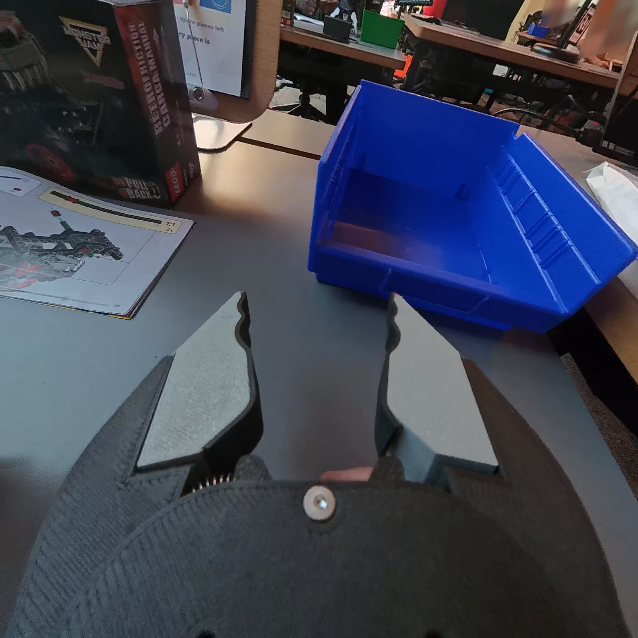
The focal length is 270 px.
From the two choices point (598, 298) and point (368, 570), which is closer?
point (368, 570)

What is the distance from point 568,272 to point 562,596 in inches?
9.60

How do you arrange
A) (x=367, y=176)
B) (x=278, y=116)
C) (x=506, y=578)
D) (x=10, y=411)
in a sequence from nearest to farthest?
(x=506, y=578) < (x=10, y=411) < (x=367, y=176) < (x=278, y=116)

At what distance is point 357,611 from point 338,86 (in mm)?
1983

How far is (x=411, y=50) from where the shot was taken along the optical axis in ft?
4.629

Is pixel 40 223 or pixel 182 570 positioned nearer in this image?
pixel 182 570

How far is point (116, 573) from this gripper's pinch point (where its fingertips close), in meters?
0.127

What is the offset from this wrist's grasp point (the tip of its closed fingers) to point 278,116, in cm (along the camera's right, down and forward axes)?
(-7.5, -36.6, 35.0)

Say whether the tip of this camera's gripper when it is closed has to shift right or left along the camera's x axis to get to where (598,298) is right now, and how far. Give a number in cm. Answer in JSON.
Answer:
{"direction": "right", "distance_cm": 23.3}

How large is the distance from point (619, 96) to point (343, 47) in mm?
1197

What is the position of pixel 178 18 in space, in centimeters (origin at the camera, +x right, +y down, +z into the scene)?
(-14.3, -30.7, 27.4)

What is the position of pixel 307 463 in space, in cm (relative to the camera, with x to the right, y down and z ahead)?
(-0.7, 8.4, 15.6)

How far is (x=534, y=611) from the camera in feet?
0.126

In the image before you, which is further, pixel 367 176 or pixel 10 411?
pixel 367 176

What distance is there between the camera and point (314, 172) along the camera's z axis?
38.7cm

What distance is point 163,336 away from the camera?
7.44 inches

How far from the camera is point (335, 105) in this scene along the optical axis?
1.704m

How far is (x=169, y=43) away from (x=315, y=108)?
92.40 inches

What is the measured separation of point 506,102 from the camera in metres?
1.981

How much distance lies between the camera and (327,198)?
210 mm

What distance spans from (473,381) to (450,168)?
0.412 meters

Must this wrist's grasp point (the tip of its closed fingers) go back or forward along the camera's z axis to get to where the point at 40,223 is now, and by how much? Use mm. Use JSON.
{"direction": "forward", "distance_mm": 74}

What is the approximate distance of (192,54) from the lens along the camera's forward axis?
0.930ft

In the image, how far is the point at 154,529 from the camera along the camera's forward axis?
0.152 feet

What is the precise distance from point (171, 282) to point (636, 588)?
0.351 m

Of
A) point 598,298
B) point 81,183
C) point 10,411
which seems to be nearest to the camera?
point 10,411

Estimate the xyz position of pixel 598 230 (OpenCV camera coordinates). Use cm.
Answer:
(20.7, -6.5, 19.8)
